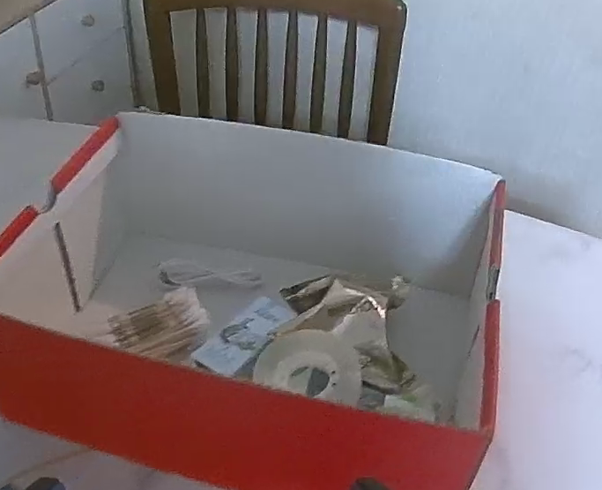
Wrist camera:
Question: What's the camera's distance to the spot at pixel (227, 469)?
Options: 13.1 inches | 8.7 inches
Answer: 13.1 inches

Question: How far does the camera sit from the wooden chair at (271, 44)?
Options: 94.6 inches | 46.5 inches
Answer: 46.5 inches

Question: Measure how far the spot at pixel (95, 320) and the drawer cabinet at (50, 44) are from each other.
Options: 11.8 inches | 46.4 inches | 18.6 inches | 29.4 inches
Answer: 29.4 inches

Question: Please tell me whether the drawer cabinet at (50, 44) or the spot at pixel (95, 320) is farther from the camera.
Options: the drawer cabinet at (50, 44) | the spot at pixel (95, 320)
Answer: the drawer cabinet at (50, 44)

Question: I'm trying to tell which is farther from the camera, the spot at pixel (196, 349) or the spot at pixel (134, 100).
Options: the spot at pixel (134, 100) | the spot at pixel (196, 349)
Answer: the spot at pixel (134, 100)

Question: Who's closer to the camera, the spot at pixel (301, 68) or the spot at pixel (394, 176)?
Options: the spot at pixel (394, 176) | the spot at pixel (301, 68)
Answer: the spot at pixel (394, 176)

Question: Compute the norm of the vector from the spot at pixel (263, 388) to the spot at pixel (196, 349).
Options: 10.7 inches | 4.9 inches
Answer: 4.9 inches

Question: dist the spot at pixel (301, 68) to the wooden chair at (271, 44)?
Options: 1.5 inches | 5.2 inches | 2.8 inches | 9.6 inches
Answer: 2.8 inches

